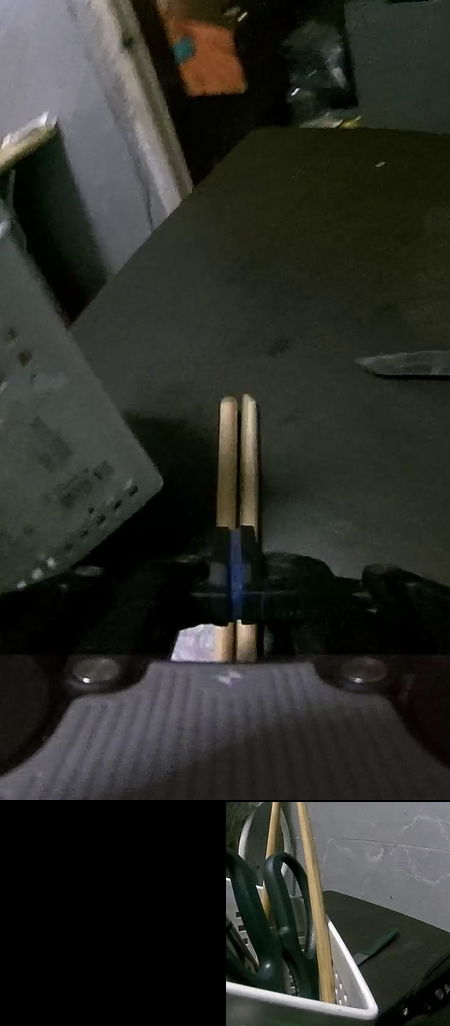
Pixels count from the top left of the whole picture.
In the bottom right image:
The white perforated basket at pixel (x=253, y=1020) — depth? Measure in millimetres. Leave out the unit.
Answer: 70
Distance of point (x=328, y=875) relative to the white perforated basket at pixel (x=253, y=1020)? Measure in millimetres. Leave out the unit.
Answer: 705
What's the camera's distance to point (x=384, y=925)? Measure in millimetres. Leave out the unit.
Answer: 526
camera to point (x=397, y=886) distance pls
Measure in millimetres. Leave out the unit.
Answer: 580
